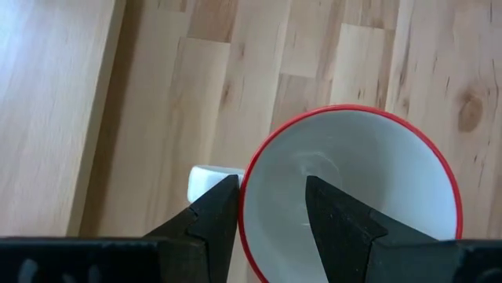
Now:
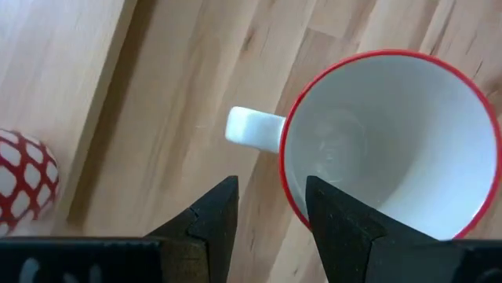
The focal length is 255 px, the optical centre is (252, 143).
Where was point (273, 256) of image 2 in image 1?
out of view
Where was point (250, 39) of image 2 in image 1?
[227, 93]
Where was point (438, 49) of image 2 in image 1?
[407, 73]
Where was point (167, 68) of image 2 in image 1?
[149, 135]
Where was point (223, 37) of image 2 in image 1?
[200, 95]
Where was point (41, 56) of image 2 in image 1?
[18, 149]
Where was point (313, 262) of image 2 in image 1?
out of view
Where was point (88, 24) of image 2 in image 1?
[63, 110]
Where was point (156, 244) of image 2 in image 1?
on the gripper
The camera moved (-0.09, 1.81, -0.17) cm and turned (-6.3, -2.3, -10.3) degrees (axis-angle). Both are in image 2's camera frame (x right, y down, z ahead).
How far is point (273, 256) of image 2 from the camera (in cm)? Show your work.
Same point in image 1: out of view, so can't triangulate
Depth by eye ≈ 21.0 cm
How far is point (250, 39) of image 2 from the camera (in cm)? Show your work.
Same point in image 1: (227, 93)
Lens distortion: small
Corrected for the turn = (227, 93) rotated by (6.3, 2.3, 10.3) degrees = (249, 61)
Disparity in y = 61 - 39 = 22 px
Pixels from centre = 61 - 143 = -82 px
Depth = (focal length × move down - pixels from centre × move ahead) / disparity = (255 × 1.81 - (-82) × (-0.17)) / 22 = (461.55 - 13.94) / 22 = 447.61 / 22 = 20.3 cm
